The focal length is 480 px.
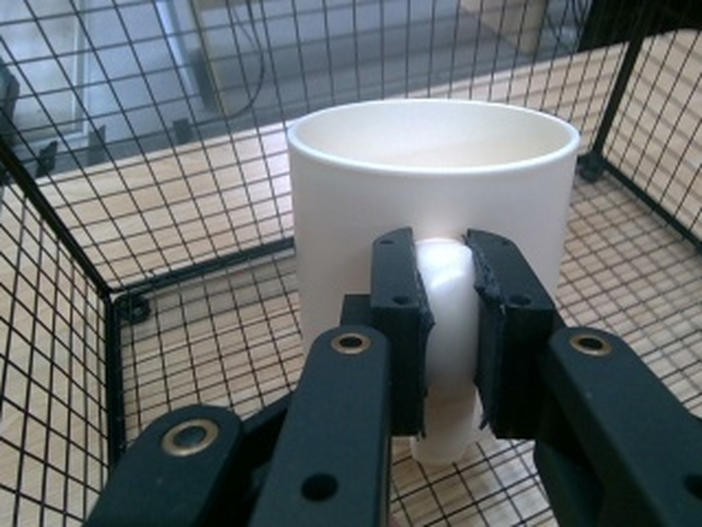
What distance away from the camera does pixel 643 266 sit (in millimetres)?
273

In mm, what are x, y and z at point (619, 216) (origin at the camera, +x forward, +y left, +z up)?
(302, -179, 32)

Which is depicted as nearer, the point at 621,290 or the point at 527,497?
the point at 527,497

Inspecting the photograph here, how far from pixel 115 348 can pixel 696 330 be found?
0.317 metres

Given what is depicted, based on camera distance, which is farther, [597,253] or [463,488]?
[597,253]

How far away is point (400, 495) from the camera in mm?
209

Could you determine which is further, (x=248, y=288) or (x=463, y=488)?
(x=248, y=288)

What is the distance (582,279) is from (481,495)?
0.447 feet

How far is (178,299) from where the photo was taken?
0.944ft

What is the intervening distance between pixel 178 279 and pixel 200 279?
1.3 centimetres

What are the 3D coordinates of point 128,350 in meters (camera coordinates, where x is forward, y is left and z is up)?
(0.270, 0.120, -0.047)

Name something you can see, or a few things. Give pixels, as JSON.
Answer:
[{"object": "white ceramic mug", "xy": [433, 209]}]

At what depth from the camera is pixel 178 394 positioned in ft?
0.830

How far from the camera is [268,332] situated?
0.895 feet

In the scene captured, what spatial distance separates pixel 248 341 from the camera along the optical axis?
0.886ft

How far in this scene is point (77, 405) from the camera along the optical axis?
26.0 centimetres

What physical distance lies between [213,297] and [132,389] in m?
0.064

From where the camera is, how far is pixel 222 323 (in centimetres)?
27.8
